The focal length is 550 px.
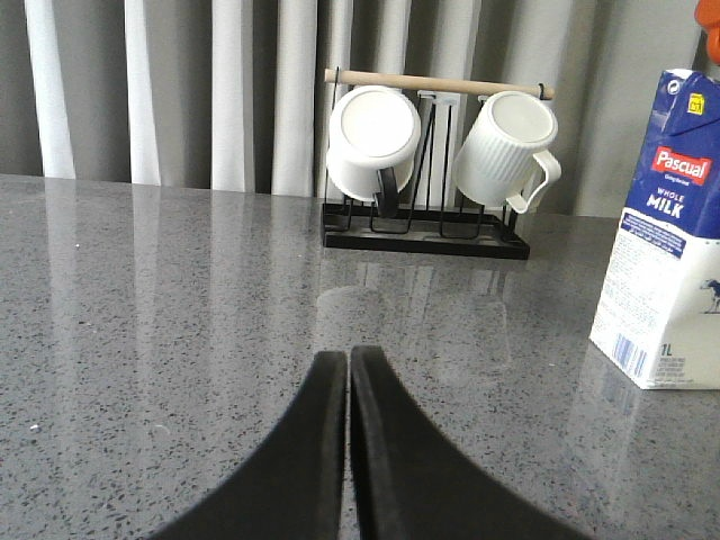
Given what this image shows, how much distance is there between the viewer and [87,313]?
0.40 m

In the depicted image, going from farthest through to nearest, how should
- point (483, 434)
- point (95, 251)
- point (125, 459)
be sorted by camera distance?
point (95, 251)
point (483, 434)
point (125, 459)

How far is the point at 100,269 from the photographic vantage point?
47.9 centimetres

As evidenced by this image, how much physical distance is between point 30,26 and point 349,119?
45.3 cm

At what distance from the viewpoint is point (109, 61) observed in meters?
0.73

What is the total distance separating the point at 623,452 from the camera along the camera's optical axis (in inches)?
12.02

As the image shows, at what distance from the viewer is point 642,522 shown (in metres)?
0.26

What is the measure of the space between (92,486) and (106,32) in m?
0.64

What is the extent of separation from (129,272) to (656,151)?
0.42 metres

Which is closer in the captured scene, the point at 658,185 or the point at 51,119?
the point at 658,185

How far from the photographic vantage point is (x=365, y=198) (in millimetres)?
576

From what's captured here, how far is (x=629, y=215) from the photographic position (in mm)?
384

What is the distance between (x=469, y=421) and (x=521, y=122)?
12.74 inches

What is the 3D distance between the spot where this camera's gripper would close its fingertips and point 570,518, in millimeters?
194

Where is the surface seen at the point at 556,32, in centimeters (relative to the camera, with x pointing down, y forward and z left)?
(-27.2, 70.7, -24.8)

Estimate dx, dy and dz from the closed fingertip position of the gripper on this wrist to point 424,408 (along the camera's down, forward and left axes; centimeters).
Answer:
(6.2, 21.1, -3.9)

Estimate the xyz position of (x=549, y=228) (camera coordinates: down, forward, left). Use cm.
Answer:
(-2.4, 72.8, -24.9)

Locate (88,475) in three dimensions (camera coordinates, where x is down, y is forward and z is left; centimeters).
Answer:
(10.5, 25.8, 12.5)

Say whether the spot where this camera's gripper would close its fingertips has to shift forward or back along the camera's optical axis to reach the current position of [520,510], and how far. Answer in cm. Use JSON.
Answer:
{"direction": "back", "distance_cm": 5.6}

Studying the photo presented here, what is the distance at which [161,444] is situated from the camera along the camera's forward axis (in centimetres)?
28.1

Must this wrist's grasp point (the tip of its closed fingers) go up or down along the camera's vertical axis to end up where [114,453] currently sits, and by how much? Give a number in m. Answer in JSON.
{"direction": "down", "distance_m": 0.068}

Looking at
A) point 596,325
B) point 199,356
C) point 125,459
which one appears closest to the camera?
point 125,459

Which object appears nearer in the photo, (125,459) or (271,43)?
(125,459)

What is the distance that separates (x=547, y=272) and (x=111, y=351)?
16.15 inches

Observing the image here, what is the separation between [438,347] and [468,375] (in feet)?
0.12

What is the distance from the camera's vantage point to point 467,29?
70.4 cm

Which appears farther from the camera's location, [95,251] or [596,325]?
[95,251]
